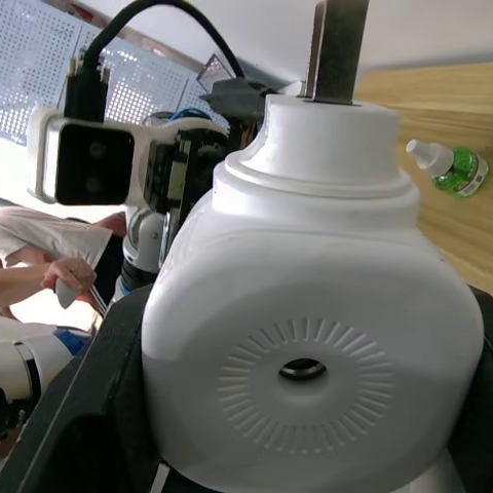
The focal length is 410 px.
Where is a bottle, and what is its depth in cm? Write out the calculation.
Location: (457, 169)
Endpoints: (407, 145), (482, 183)
Size in the image = √((482 - 407)² + (183 - 145)²) = 84 px
Real size ≈ 7.7 cm
Distance = focal length × real size / size in the image = 410 × 7.7 / 84 = 37.6 cm
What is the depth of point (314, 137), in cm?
6.1
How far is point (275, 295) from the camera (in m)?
0.060
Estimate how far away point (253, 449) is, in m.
0.072
